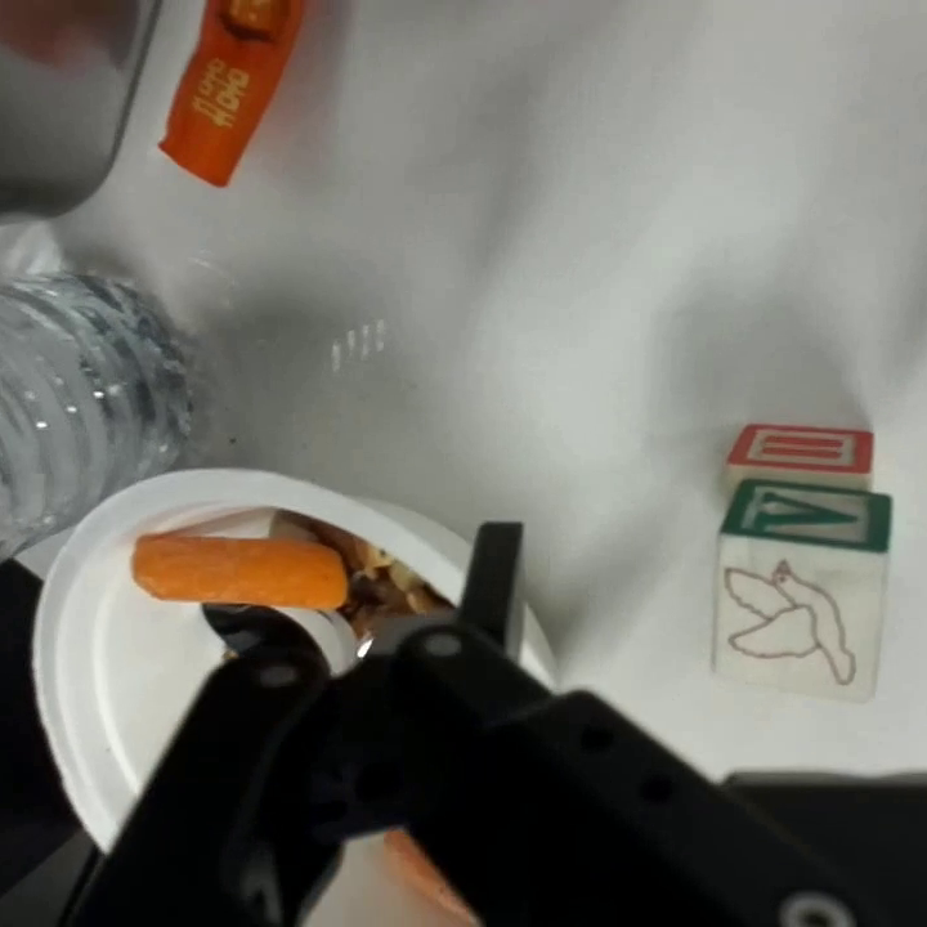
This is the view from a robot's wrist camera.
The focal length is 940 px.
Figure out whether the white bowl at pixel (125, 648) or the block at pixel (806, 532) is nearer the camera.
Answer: the block
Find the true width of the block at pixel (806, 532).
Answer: 2.9cm
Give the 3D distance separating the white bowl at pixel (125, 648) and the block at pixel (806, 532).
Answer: 18.8cm
